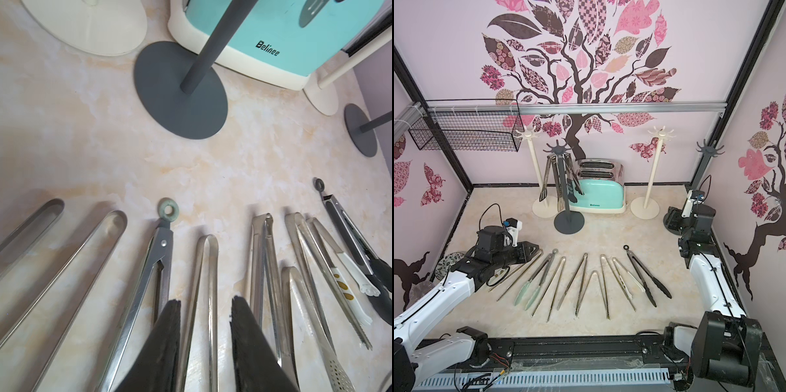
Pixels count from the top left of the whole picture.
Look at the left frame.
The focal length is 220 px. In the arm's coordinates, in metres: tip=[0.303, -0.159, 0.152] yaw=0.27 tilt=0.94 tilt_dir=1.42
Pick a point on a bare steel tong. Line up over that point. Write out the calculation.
Bare steel tong: pixel (214, 274)
Spot straight below the gripper: (136, 293)
Error right in the picture: about 0.088 m
Error up in the picture: about 0.014 m
Picture right, in the arm's axes = (cos(yaw), sin(yaw)) = (cos(0.27), sin(0.27)) = (0.964, 0.267)
Picture up, in the arm's axes = (-sin(yaw), cos(yaw)) = (-0.267, 0.964)
Move = error right * picture right + error up * picture up = 0.088 * (0.964, 0.267) + 0.014 * (-0.267, 0.964) = (0.081, 0.037) m
Goal = tip + move = (0.303, -0.159) + (0.081, 0.037) = (0.384, -0.122) m
Length of the move = sqrt(0.081^2 + 0.037^2) = 0.089 m
Lined up to begin with (within 0.02 m)? 0.089 >= 0.02, so no
